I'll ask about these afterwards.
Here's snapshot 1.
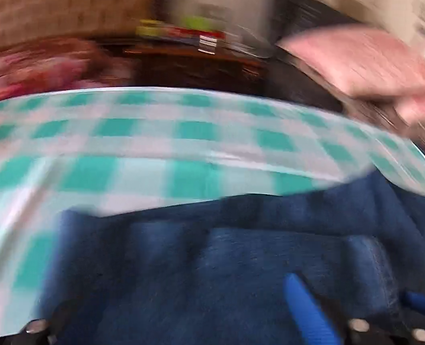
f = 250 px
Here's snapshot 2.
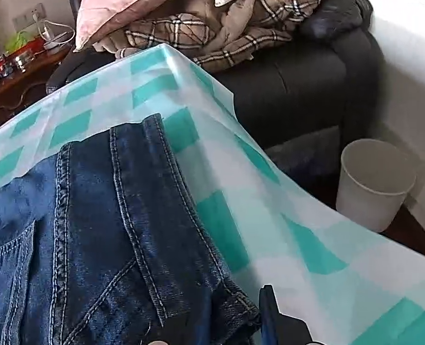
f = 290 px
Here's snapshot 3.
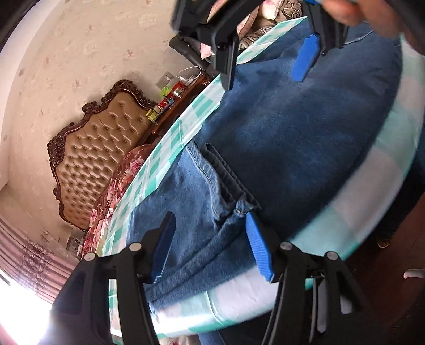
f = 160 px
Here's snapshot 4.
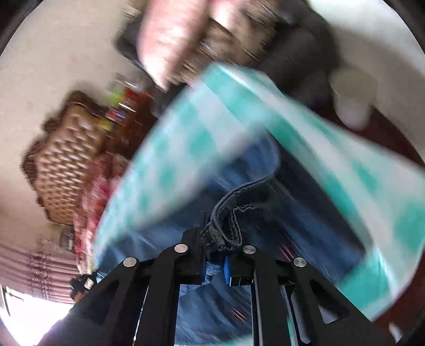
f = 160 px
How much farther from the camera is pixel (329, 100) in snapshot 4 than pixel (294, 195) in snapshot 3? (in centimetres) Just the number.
54.7
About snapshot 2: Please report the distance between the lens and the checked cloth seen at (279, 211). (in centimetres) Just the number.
19.3
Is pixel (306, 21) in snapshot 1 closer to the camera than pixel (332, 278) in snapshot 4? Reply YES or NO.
NO
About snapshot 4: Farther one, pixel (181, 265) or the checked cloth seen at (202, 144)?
checked cloth seen at (202, 144)
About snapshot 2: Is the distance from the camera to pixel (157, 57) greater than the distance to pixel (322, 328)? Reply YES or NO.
YES
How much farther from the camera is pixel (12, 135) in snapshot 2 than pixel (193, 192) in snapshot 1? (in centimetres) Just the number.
15.3
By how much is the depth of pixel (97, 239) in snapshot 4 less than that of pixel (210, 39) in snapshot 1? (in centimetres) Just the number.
35.8
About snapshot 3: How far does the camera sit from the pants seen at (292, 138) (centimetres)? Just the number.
12.9
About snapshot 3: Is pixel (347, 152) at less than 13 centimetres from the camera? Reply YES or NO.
YES
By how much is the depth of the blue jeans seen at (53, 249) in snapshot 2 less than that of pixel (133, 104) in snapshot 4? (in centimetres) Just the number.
82.7
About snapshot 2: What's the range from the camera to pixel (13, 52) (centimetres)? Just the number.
100.9
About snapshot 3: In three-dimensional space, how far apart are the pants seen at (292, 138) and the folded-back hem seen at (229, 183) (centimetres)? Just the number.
7.3
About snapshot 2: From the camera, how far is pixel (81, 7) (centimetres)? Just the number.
60.2
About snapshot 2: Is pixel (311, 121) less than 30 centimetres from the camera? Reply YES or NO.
NO
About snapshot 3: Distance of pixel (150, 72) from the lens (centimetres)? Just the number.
124.8
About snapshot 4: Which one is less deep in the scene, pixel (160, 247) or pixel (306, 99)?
pixel (160, 247)
